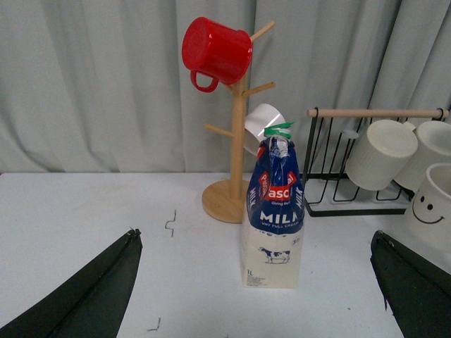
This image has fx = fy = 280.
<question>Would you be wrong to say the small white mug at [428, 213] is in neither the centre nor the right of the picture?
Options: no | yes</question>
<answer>yes</answer>
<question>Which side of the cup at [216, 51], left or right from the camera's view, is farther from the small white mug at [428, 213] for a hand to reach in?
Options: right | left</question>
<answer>left</answer>
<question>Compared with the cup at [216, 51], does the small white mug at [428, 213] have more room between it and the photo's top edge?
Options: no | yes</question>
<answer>yes</answer>
